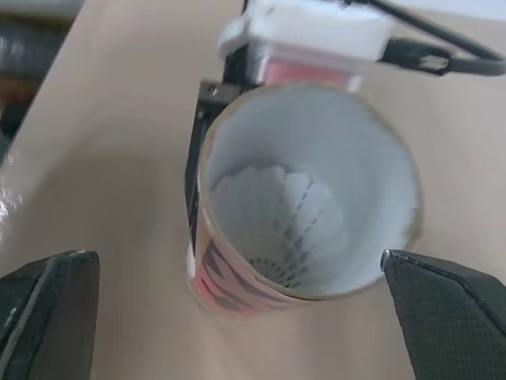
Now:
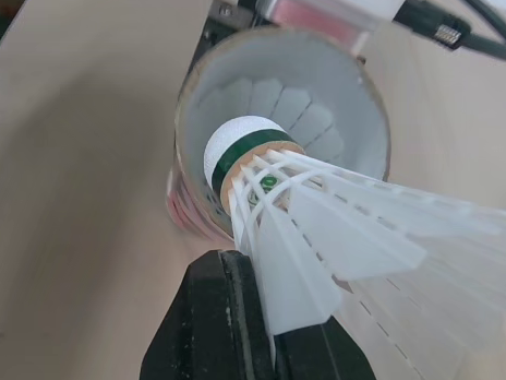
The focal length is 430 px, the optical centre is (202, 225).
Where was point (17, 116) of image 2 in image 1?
[39, 192]
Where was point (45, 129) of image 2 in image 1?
[65, 200]
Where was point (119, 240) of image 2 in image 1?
[143, 297]
